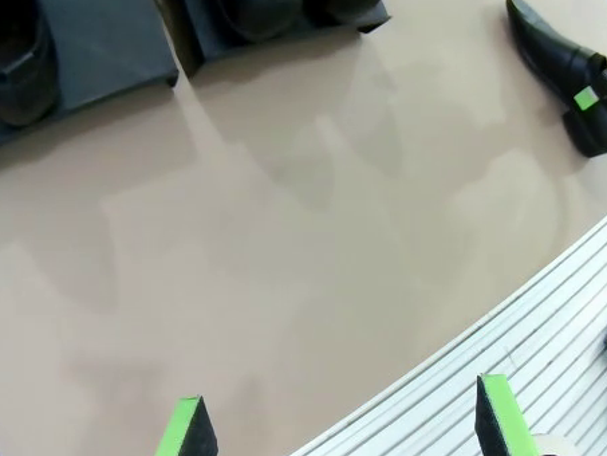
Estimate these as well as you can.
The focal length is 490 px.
What's the distance to the spot at pixel (6, 437) from the camera position? Give it in centimetres.
34.1 centimeters.
The spot at pixel (107, 20) or the spot at pixel (599, 97), which one's closer?
The spot at pixel (107, 20).
What's the depth to the spot at pixel (548, 350)? Give it in centimetres.
68.0 centimeters.
The spot at pixel (551, 382) — depth? Give it in centimetres.
66.8 centimeters.
Tell me the distance from the viewpoint to the spot at pixel (547, 208). Give it in centimetres.
57.4 centimeters.
Depth reading at the spot at pixel (358, 455)? Give it in centimetres.
56.1 centimeters.
How far apart, point to point, are the spot at pixel (548, 350) and the spot at pixel (599, 97)? Give it in centimetres.
39.4 centimeters.
